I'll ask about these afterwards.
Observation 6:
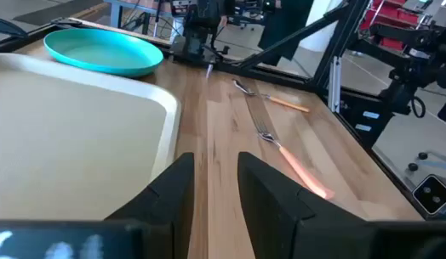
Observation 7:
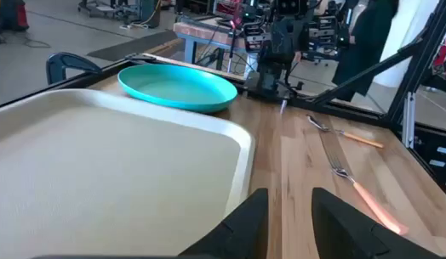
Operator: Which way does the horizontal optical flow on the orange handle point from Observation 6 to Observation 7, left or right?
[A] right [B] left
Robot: A
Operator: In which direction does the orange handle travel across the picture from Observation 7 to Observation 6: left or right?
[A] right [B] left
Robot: B
